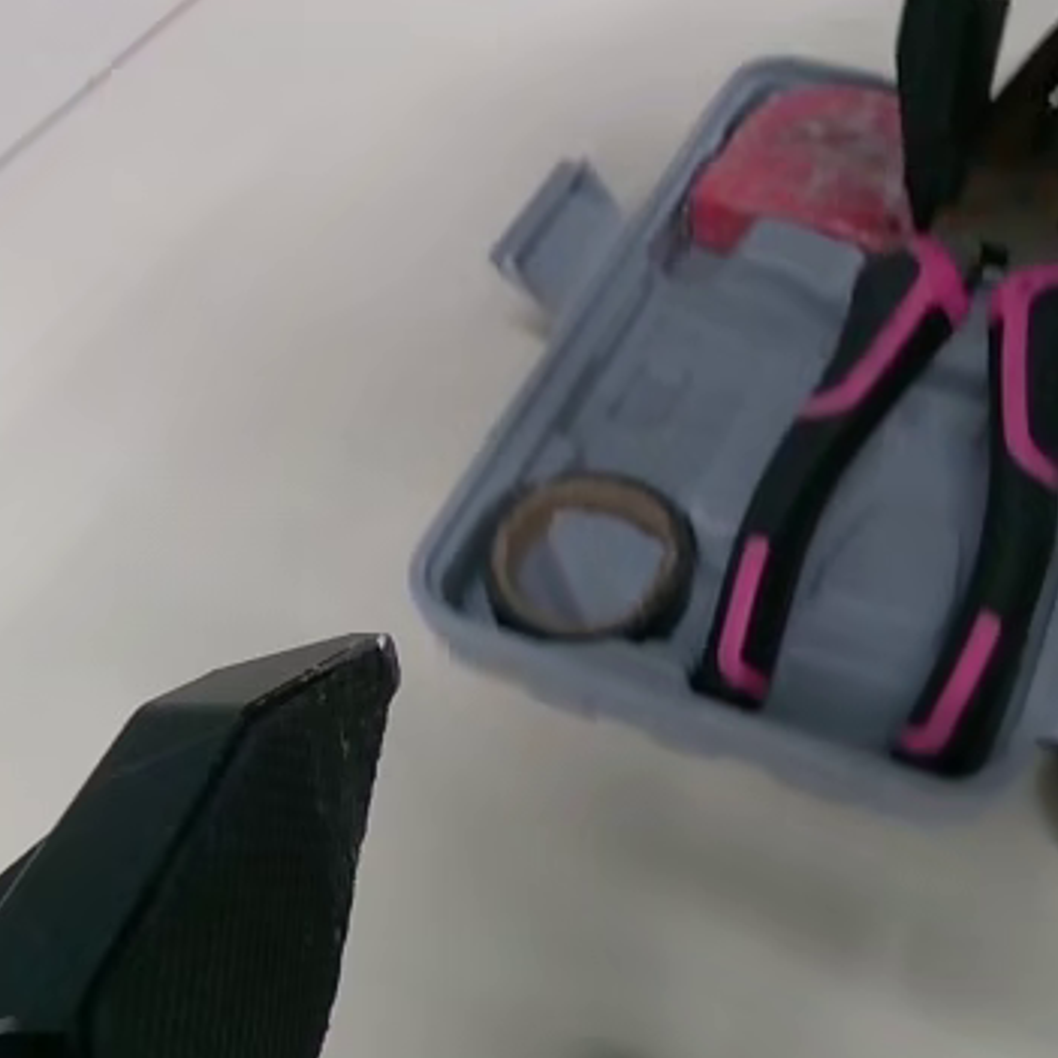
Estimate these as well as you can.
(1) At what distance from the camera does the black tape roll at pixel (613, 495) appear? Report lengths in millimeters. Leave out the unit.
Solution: 244
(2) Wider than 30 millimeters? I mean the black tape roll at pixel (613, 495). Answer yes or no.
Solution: yes
